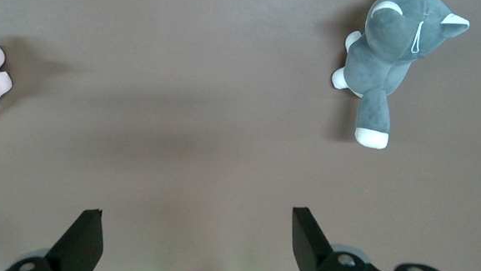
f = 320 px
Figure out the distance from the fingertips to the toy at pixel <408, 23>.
44.3 cm.

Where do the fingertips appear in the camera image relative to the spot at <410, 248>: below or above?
Above.

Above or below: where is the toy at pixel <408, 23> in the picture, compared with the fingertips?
Above.

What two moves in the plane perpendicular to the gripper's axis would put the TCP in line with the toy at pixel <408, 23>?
28.8 cm right and 12.8 cm up.

